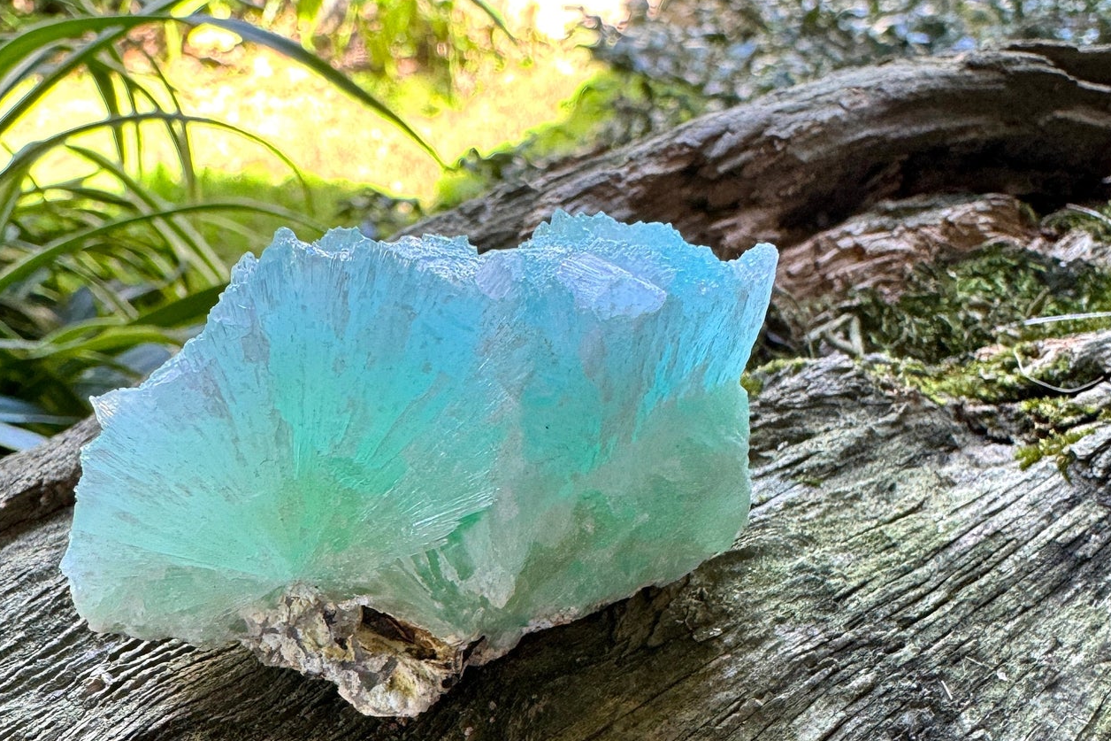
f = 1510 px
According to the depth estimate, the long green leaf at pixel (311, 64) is 61.6 centimeters from the camera.
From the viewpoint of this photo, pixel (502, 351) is 39.6 centimeters away.
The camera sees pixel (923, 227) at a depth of 67.4 centimeters.
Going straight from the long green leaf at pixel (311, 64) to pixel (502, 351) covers 27.6 centimeters.
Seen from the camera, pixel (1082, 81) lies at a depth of 70.3 centimeters.
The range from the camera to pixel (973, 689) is 43.6 centimeters.
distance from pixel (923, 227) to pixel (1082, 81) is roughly 11.5 centimeters
